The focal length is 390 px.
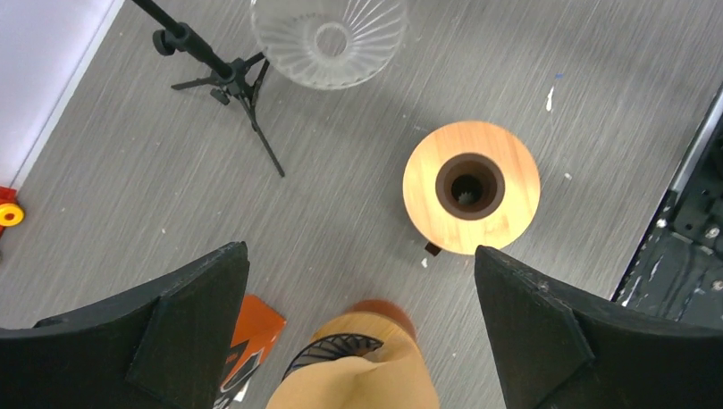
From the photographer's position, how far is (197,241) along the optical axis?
1.555 feet

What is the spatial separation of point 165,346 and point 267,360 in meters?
0.396

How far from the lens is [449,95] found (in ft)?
1.472

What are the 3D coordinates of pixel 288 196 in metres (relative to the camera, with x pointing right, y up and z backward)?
(-0.087, 0.010, -0.464)

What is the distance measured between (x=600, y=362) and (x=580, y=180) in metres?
0.407

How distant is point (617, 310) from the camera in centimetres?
8.1

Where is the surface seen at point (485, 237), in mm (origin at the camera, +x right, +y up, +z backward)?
(109, -29, -336)

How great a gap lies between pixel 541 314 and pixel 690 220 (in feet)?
1.395

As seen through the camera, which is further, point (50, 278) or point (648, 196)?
point (50, 278)

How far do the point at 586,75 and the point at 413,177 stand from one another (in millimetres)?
253

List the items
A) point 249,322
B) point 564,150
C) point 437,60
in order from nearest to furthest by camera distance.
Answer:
point 249,322, point 564,150, point 437,60

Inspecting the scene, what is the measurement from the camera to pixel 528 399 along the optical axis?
0.099m

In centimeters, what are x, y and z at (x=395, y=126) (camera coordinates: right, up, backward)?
(4.0, 9.2, -45.4)

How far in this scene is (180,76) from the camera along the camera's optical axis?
19.58 inches

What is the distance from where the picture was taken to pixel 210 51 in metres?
0.365

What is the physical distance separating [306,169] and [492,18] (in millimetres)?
283

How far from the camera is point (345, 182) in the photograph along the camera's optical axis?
456 millimetres

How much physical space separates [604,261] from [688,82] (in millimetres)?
218

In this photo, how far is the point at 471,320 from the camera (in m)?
0.423

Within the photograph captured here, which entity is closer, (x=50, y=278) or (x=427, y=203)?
(x=427, y=203)

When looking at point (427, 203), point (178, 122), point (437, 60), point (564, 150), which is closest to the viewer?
point (427, 203)

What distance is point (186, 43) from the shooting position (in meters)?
0.333

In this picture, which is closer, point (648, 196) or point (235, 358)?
point (235, 358)
